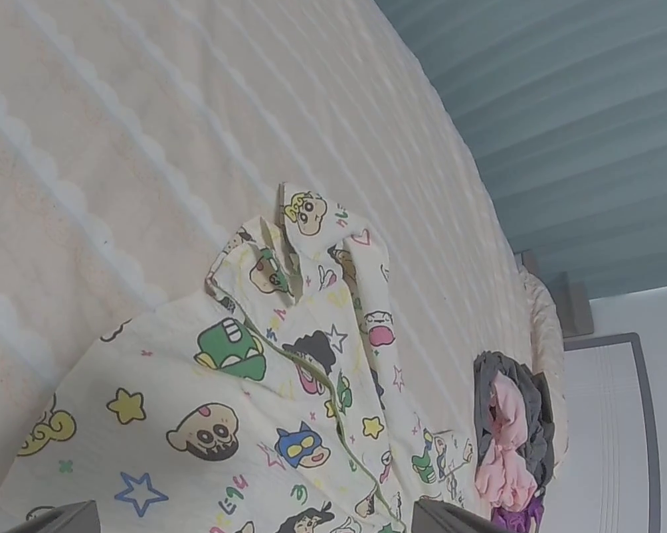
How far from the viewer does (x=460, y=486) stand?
45.4 centimetres

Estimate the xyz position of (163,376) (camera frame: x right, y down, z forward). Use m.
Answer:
(-0.100, 0.064, 0.180)

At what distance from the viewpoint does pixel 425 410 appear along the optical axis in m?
0.438

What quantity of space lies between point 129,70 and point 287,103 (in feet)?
0.619

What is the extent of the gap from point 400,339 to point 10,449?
405mm

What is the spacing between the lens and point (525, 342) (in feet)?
3.645

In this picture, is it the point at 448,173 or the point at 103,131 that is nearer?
the point at 103,131

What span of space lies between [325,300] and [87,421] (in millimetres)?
232

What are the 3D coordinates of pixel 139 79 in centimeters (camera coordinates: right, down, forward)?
(-14.6, -15.9, 23.9)

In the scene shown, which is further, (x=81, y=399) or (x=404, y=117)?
(x=404, y=117)

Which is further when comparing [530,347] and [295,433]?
[530,347]

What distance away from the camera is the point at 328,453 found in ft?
0.858

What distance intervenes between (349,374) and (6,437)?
0.279 m

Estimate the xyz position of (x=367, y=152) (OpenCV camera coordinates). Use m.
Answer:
(0.052, -0.165, 0.510)

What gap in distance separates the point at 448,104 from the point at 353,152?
112.3cm

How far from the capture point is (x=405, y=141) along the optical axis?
26.15 inches

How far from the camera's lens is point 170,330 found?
0.551 feet

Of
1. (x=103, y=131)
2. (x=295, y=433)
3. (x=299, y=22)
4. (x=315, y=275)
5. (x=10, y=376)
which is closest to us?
(x=10, y=376)

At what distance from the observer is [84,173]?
184mm

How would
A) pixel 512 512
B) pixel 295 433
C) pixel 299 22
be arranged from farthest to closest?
pixel 512 512, pixel 299 22, pixel 295 433

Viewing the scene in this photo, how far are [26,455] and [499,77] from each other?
1612 mm

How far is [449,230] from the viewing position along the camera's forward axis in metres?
0.713

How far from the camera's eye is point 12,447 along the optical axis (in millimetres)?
104
